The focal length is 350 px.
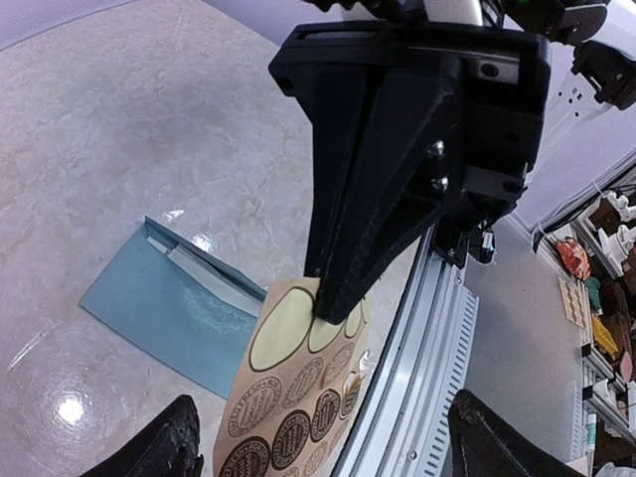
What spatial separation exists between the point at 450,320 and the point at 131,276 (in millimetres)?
404

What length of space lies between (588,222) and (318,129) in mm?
1403

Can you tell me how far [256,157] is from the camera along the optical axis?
1.489 feet

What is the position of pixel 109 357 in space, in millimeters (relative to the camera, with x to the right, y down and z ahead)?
(-179, 101, 253)

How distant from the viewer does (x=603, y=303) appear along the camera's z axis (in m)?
2.57

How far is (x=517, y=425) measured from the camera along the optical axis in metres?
0.42

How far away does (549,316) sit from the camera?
611 mm

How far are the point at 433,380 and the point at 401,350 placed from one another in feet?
0.20

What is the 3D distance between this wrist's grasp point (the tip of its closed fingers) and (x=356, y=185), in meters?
0.07

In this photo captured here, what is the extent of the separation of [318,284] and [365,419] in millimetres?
293

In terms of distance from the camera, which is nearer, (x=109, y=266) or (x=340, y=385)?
(x=340, y=385)

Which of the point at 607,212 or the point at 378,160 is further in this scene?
the point at 607,212

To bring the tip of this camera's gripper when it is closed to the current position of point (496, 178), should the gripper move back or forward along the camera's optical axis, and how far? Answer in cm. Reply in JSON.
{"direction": "forward", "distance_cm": 2.4}

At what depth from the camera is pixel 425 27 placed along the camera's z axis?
3.76 inches

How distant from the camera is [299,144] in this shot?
0.51 metres

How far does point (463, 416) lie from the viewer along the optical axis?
8.3cm

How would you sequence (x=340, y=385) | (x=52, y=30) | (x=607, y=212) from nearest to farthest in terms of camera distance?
(x=340, y=385)
(x=52, y=30)
(x=607, y=212)

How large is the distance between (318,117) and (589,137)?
0.74 m

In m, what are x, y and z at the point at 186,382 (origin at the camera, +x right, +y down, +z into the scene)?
(-0.116, 0.125, 0.275)

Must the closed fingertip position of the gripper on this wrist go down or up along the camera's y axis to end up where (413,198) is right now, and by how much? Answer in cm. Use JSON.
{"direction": "up", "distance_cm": 6.6}

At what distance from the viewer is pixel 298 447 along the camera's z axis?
0.411 ft

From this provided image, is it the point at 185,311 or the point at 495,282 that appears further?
the point at 495,282

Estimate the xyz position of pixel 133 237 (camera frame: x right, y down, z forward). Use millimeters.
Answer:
(-185, -2, 318)

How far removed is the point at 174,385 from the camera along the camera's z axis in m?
0.27

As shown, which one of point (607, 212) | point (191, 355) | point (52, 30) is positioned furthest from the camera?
point (607, 212)

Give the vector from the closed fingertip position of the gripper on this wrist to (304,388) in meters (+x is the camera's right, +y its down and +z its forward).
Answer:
(-0.006, 0.002, 0.022)

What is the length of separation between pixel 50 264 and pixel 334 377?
28.8cm
